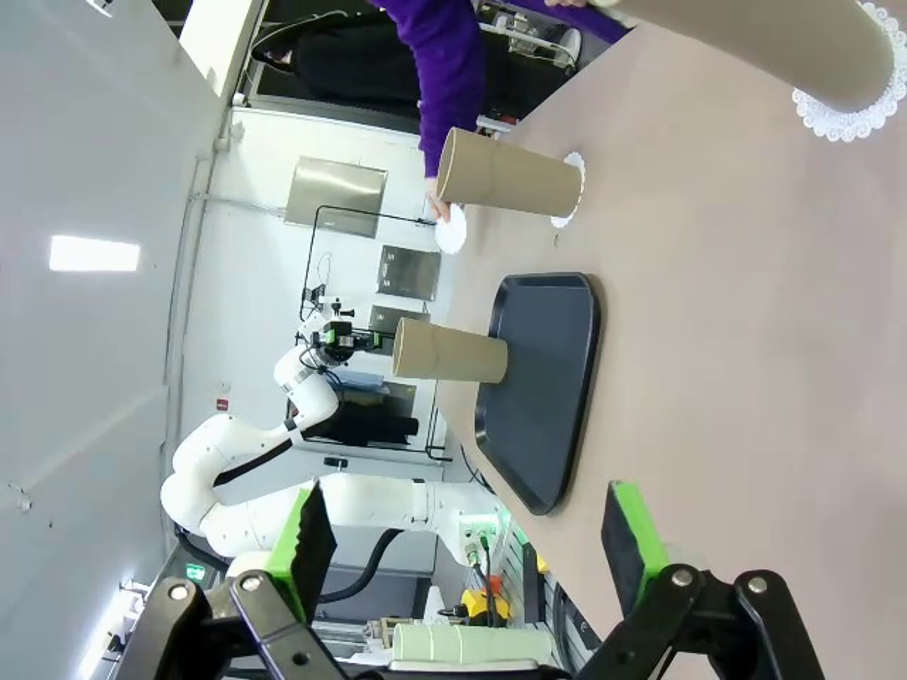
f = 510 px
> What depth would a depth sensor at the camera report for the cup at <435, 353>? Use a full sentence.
From the lens, the cup at <435, 353> is about 699 mm away.
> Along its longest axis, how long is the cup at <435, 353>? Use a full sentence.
The maximum extent of the cup at <435, 353> is roughly 160 mm.
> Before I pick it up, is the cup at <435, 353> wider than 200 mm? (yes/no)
no
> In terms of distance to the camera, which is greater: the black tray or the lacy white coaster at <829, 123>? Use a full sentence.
Ranking the black tray and the lacy white coaster at <829, 123> by depth, the farther comes out as the black tray.
